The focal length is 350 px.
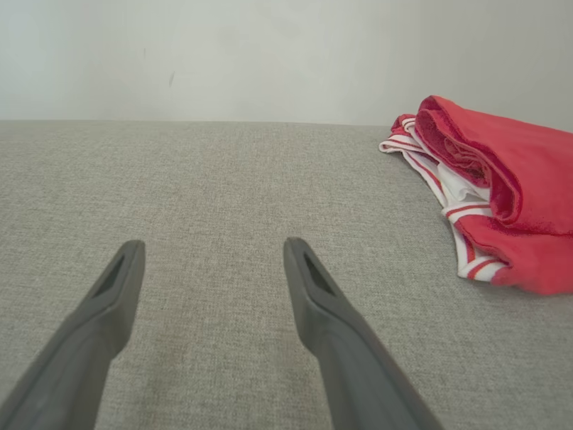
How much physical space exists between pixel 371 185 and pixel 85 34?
0.43m

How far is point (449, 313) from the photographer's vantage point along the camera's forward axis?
0.550 feet

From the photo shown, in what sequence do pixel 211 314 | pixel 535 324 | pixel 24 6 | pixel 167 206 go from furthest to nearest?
pixel 24 6 > pixel 167 206 > pixel 535 324 > pixel 211 314

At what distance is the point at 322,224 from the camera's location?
0.21 metres

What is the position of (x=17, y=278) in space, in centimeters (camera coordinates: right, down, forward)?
(-13.4, 3.1, 15.0)

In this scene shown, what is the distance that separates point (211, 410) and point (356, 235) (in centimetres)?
12.3

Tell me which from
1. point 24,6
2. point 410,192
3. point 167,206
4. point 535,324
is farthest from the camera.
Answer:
point 24,6

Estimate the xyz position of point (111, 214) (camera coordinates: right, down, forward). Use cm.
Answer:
(-10.5, -0.1, 19.5)

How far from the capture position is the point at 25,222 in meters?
0.18

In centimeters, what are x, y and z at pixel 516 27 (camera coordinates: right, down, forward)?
(26.6, -21.9, 45.7)

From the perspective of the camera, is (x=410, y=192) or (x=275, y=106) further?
(x=275, y=106)

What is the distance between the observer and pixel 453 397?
0.14m

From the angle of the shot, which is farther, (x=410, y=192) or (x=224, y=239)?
(x=410, y=192)

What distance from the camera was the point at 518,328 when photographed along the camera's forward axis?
166mm

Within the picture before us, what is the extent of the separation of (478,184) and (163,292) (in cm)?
19.3

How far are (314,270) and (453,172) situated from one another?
0.600 feet

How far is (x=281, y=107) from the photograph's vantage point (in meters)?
0.50

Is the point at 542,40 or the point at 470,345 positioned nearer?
the point at 470,345

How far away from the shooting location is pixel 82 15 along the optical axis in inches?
16.48

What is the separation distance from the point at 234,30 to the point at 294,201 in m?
0.32

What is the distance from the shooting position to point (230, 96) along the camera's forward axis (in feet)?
1.59

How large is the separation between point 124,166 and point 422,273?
0.21m

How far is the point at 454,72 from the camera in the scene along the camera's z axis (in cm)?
48.2
